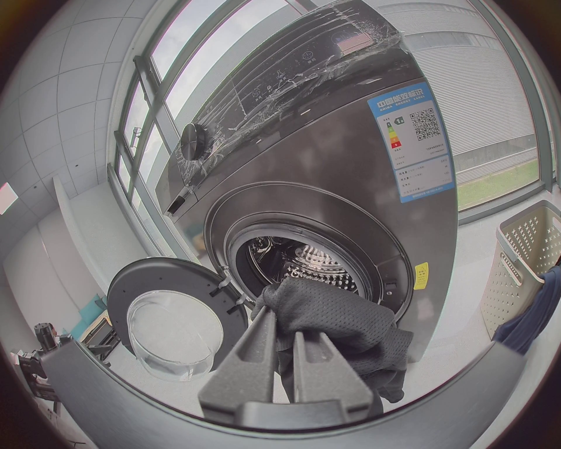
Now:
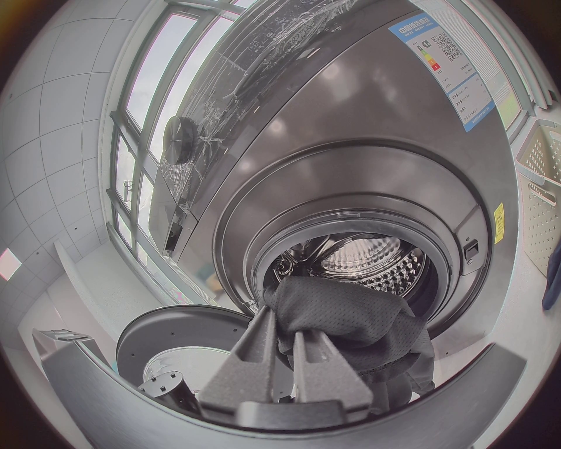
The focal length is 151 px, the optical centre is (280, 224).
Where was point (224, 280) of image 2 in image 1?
[209, 245]
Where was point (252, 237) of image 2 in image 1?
[235, 222]
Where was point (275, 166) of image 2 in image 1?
[257, 184]
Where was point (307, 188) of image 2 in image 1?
[276, 203]
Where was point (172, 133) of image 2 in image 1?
[189, 136]
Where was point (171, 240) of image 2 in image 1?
[173, 206]
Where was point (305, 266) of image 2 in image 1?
[280, 249]
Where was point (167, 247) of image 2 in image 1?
[169, 210]
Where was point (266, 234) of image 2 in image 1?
[245, 223]
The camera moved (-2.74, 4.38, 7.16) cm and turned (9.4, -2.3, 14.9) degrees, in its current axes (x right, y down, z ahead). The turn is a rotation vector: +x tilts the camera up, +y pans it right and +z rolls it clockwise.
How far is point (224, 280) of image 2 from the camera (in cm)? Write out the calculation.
Match in image 1: (209, 245)
Lens distortion: small
Corrected for the turn = (209, 245) rotated by (-9.4, 2.3, -14.9) degrees = (224, 288)
Disparity in y = 288 - 280 = 8 px, too small to triangulate
Depth ~ 28.3 cm
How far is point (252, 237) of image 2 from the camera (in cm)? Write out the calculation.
Match in image 1: (235, 222)
Lens distortion: small
Corrected for the turn = (235, 222) rotated by (-9.4, 2.3, -14.9) degrees = (245, 258)
Disparity in y = 258 - 237 = 21 px
Pixels from centre = 258 - 224 = 34 px
Depth = (focal length * move down - pixels from centre * move ahead) / disparity = (151 * 4.38 - 34 * 7.16) / 21 = (661.38 - 243.44) / 21 = 417.94 / 21 = 19.9 cm
